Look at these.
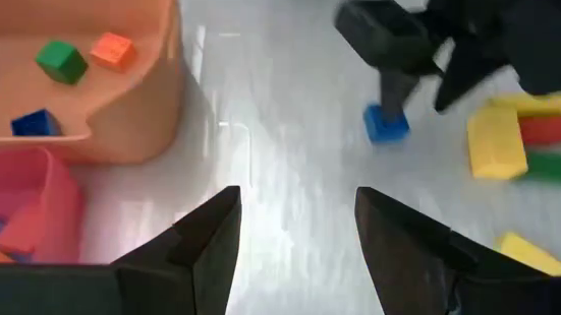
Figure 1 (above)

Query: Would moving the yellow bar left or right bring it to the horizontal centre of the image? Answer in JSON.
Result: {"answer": "left"}
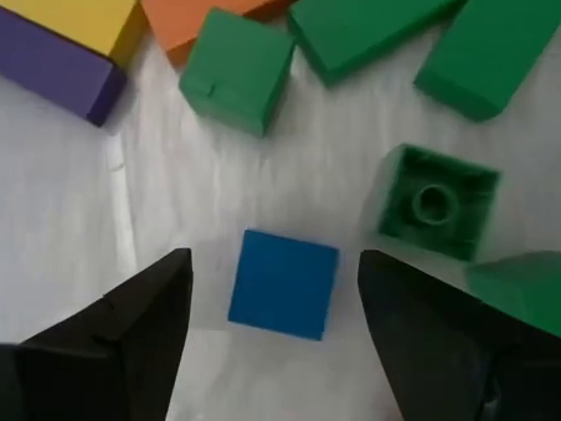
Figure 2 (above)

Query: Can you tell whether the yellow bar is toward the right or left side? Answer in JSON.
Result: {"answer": "left"}
